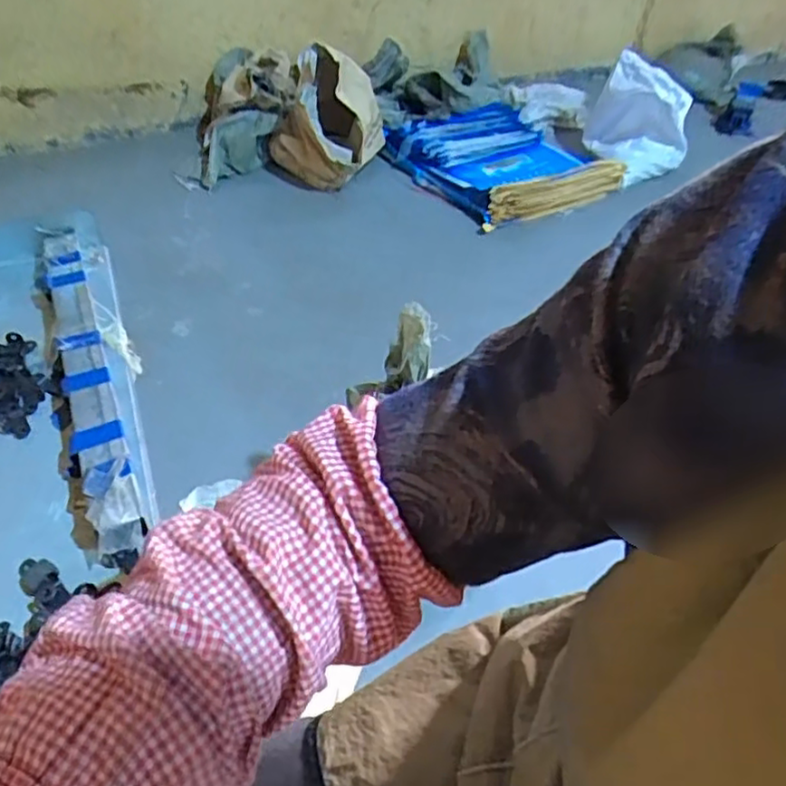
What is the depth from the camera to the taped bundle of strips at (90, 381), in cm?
48.2
